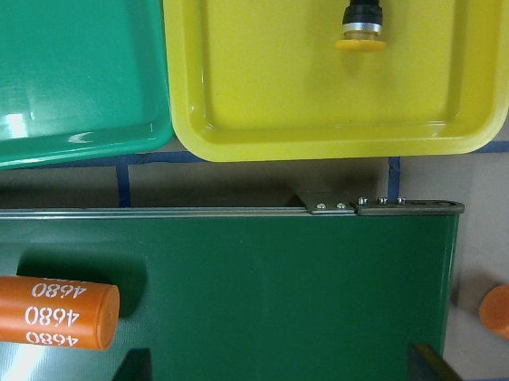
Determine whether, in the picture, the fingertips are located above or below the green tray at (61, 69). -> The fingertips appear below the green tray at (61, 69) in the picture.
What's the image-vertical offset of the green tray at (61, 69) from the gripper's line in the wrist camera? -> Looks like 14.7 cm up.
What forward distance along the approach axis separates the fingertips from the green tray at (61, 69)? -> About 19.8 cm, forward only.
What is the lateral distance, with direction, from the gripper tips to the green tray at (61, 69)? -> My estimate is 16.2 cm to the left.
